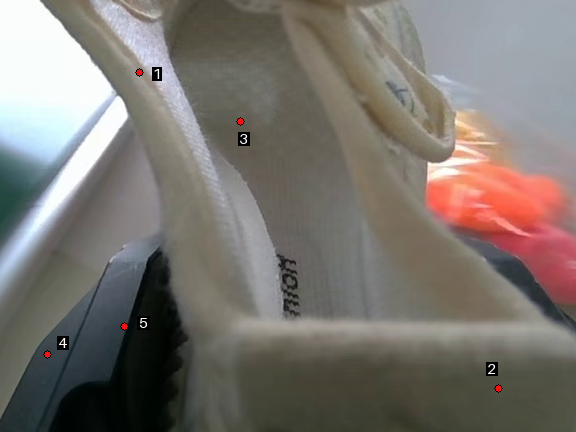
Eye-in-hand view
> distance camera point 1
approx. 0.065 meters
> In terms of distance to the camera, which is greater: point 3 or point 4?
point 3
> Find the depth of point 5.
approx. 0.064 meters
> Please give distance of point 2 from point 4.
approx. 0.056 meters
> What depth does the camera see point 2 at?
approx. 0.059 meters
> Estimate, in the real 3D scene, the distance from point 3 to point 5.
approx. 0.053 meters
